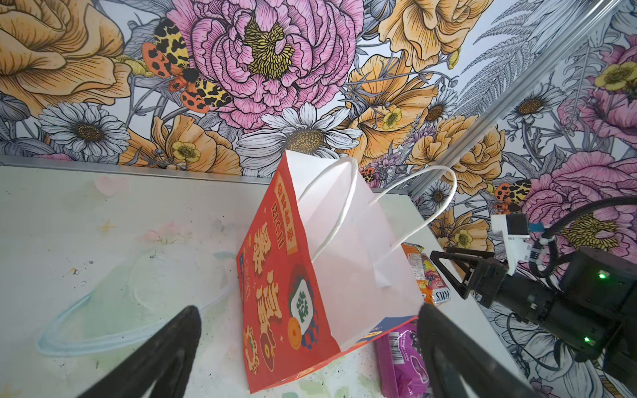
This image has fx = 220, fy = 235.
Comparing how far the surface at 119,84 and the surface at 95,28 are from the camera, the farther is the surface at 119,84.
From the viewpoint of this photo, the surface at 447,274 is 38.1 cm away.
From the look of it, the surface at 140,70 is 38.6 cm from the camera.
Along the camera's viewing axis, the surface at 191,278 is 40.3 cm out.
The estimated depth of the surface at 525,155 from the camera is 65.1 cm.
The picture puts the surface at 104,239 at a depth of 38.6 cm.
